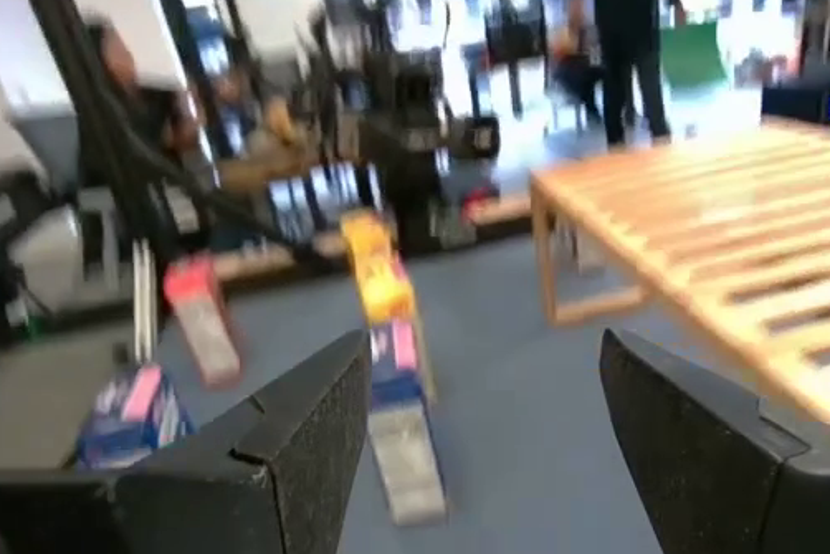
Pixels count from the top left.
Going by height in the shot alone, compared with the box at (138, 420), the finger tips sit higher.
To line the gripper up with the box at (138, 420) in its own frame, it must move 15 cm down.
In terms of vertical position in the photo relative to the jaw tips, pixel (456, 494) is further down.
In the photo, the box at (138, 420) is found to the left of the gripper.
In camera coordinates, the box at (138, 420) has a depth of 33 cm.
